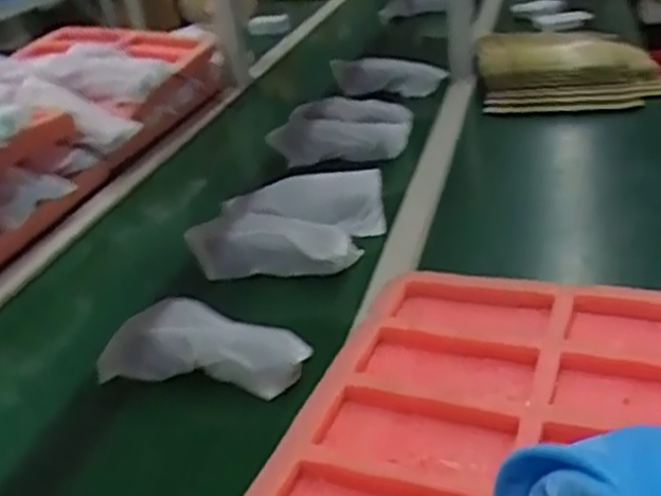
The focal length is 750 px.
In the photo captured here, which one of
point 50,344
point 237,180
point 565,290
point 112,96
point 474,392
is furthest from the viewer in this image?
point 237,180

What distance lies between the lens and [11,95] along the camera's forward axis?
108.1 centimetres

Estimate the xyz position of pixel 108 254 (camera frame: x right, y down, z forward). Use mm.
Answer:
(-310, 10, 1057)

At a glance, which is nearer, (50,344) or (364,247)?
(364,247)

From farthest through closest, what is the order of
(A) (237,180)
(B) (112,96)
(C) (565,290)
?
(A) (237,180) > (B) (112,96) > (C) (565,290)

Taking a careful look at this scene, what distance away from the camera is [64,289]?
102.9 cm

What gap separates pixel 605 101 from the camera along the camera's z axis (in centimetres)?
117.7

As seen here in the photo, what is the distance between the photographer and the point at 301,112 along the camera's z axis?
1120 mm

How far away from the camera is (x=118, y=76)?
113.7cm

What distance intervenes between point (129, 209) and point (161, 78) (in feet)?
0.686

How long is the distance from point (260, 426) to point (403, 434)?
19.5 centimetres

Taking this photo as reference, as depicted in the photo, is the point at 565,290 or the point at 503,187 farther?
the point at 503,187

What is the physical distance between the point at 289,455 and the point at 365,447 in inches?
2.15

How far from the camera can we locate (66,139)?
1.061 meters

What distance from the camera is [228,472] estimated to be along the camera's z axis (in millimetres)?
717

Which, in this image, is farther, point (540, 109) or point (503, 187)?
point (503, 187)

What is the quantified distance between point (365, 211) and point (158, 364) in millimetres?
324

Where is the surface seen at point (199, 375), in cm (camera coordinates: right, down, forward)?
(-11.9, 11.6, 68.6)

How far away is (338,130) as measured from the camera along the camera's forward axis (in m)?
1.048

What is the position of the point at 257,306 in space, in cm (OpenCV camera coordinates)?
(-8.0, 6.5, 82.7)

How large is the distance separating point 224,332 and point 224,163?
0.766m

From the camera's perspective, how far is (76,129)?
1.048 metres

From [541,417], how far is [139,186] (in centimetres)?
77.2
